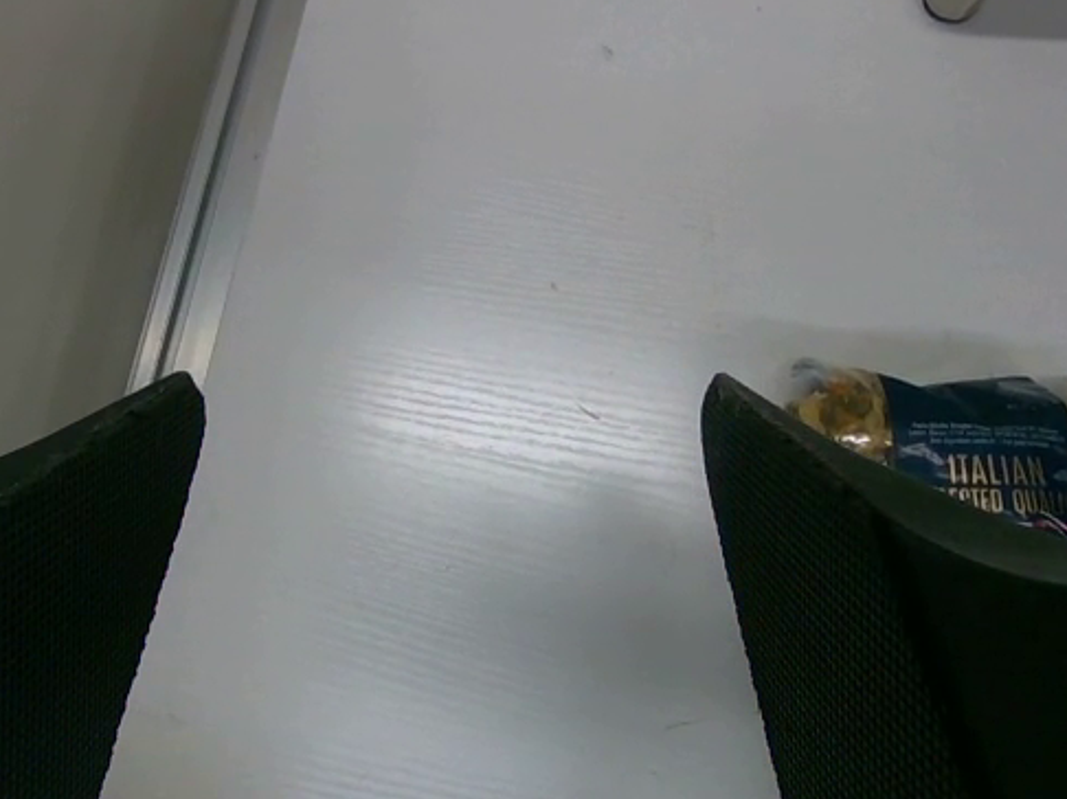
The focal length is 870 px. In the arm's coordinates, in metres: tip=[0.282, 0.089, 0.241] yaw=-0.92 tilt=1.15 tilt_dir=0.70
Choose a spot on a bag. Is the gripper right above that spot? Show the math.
Bag: pixel (1048, 455)
Going straight down, the gripper lands at: (535, 470)
Gap right in the picture ≈ 0.176 m
Gap up in the picture ≈ -0.001 m
Picture right, in the arm's axes = (cos(yaw), sin(yaw)) = (cos(-0.92), sin(-0.92)) = (0.606, -0.796)
Picture up, in the arm's axes = (-sin(yaw), cos(yaw)) = (0.796, 0.606)
Move = gap right × picture right + gap up × picture up = 0.176 × (0.606, -0.796) + (-0.001) × (0.796, 0.606) = (0.106, -0.141) m
New position = tip + move = (0.282, 0.089) + (0.106, -0.141) = (0.388, -0.052) m
Length of the move = √(0.106² + (-0.141)²) = 0.176 m
Lined up (within 0.02 m)? 0.176 ≥ 0.02, so no
